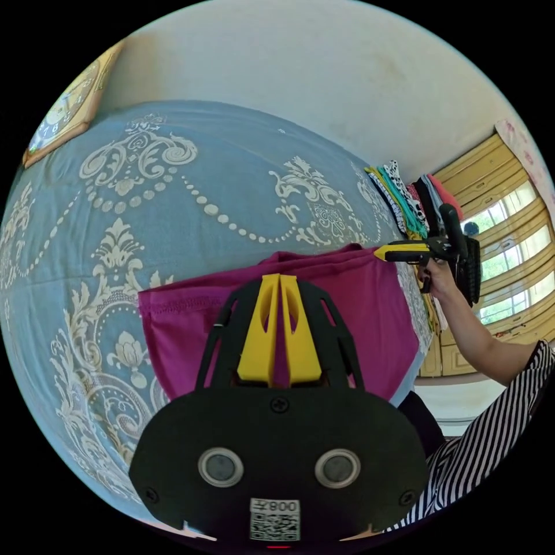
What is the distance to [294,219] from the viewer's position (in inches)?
10.38

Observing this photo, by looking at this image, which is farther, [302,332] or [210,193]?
[210,193]

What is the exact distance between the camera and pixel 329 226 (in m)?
0.305

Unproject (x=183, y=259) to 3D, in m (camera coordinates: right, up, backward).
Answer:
(-0.110, 0.025, -0.165)

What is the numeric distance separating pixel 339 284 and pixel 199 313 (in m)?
0.215

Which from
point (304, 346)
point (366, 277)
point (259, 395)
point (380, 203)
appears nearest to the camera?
point (259, 395)

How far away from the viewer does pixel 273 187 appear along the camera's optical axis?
26.4cm

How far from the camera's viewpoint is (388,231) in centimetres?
47.1

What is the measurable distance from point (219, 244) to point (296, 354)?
16.7 centimetres

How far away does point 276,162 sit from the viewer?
0.948ft

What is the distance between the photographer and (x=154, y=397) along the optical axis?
10.7 cm

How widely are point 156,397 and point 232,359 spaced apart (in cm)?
13.7

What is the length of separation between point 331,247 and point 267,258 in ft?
0.474

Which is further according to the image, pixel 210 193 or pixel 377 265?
pixel 377 265

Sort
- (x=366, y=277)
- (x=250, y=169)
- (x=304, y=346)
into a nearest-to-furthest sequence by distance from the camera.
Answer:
(x=304, y=346) < (x=250, y=169) < (x=366, y=277)

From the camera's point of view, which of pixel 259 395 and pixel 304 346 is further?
pixel 304 346

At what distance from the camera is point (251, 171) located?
0.249 meters

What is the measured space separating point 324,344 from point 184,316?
0.128 meters

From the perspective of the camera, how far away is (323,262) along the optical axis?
0.798 feet

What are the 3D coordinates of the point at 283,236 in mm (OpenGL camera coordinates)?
(6, 68, -241)

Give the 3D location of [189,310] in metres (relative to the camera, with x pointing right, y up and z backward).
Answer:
(-0.086, -0.027, -0.139)

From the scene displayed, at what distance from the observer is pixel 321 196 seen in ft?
1.075

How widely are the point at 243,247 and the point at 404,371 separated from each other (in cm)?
44.7
